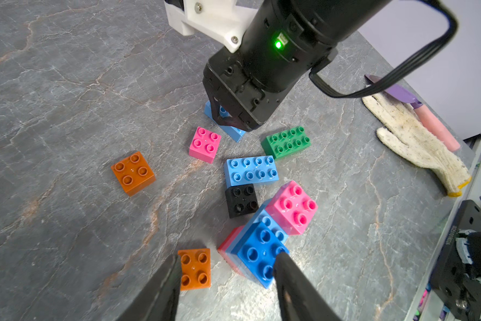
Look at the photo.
With depth measured from the camera, does `depth(the glove) < depth(the pink square at (292, 208))` hold? -> No
If someone viewed this photo upside down, would the pink square at (292, 208) look higher than the glove to them? -> Yes
If the arm drove the camera straight at either of the light blue brick at (234, 134) or the pink square at (292, 208) at the same speed, which would leave less time to stop before impact? -> The pink square
Turn the photo upside down with a half-turn. Is the light blue brick at (234, 134) then to the left or right of the glove? -> Right
To swap the light blue brick at (234, 134) and the orange square at (133, 172), which way should someone at the camera slide the light blue brick at (234, 134), right or left? -> Left
Keeping the pink square at (292, 208) visible while masking the glove, from which side of the image should a card slide in: left or right? -> Right
